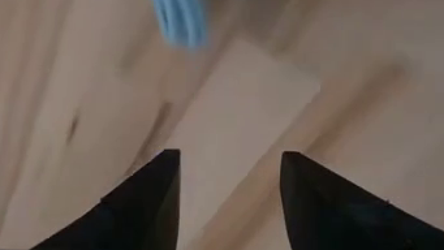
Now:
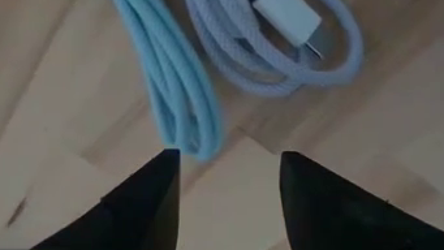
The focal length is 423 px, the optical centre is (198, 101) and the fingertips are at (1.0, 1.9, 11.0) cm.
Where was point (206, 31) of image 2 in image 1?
out of view
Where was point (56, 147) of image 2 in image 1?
[96, 64]
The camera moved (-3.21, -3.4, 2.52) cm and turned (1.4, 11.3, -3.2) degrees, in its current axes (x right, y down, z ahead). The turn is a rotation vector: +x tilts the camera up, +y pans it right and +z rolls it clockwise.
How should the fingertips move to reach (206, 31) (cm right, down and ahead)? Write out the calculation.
In image 1: out of view, so can't triangulate
Estimated depth ≈ 11.5 cm
Right of the camera = (x - centre x) · depth / focal length = (206 - 198) · 11.5 / 423 = 0.2 cm
Down from the camera = (y - centre y) · depth / focal length = (31 - 101) · 11.5 / 423 = -1.9 cm
From the fingertips = (right, down, depth) - fingertips = (0.2, -1.9, 11.5) - (1.0, 1.9, 11.0) = (-0.8, -3.8, 0.5) cm
Would closing now pinch that exact spot? no
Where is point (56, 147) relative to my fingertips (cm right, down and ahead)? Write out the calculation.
In image 1: (96, 64)
Lens distortion: small
With the camera's turn undone = (96, 64) rotated by (-1.4, -11.3, 3.2) degrees = (5, 64)
Disparity in y = 64 - 147 = -83 px
Pixels from centre = 64 - 101 = -37 px
Depth = (focal length · move down - pixels from centre · move ahead) / disparity = (423 · (-3.4) - (-37) · 2.52) / (-83) = (-1438.2 - (-93.24)) / (-83) = -1344.96 / (-83) = 16.2 cm
Right of the camera = (x - centre x) · depth / focal length = (56 - 198) · 16.2 / 423 = -5.4 cm
Down from the camera = (y - centre y) · depth / focal length = (147 - 101) · 16.2 / 423 = 1.8 cm
From the fingertips = (right, down, depth) - fingertips = (-5.4, 1.8, 16.2) - (1.0, 1.9, 11.0) = (-6.4, -0.1, 5.2) cm
Would closing now pinch that exact spot? no
